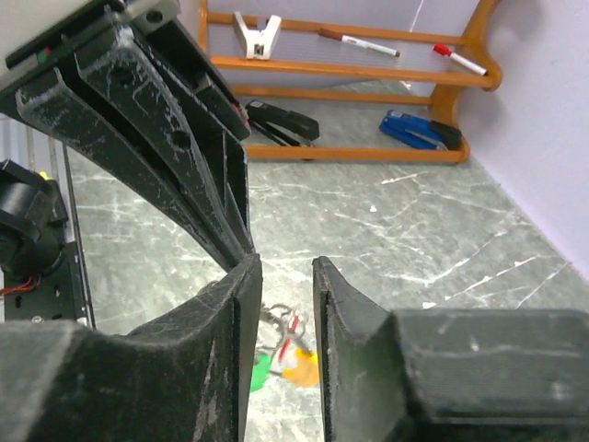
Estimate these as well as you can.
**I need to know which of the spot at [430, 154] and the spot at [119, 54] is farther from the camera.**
the spot at [430, 154]

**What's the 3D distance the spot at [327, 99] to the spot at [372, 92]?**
0.106 meters

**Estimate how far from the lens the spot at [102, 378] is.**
0.036 meters

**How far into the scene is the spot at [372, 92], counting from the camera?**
0.787 meters

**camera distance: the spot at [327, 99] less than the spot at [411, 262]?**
no

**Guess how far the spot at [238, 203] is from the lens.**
0.201 meters

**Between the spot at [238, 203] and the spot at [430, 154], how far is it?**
0.560 meters

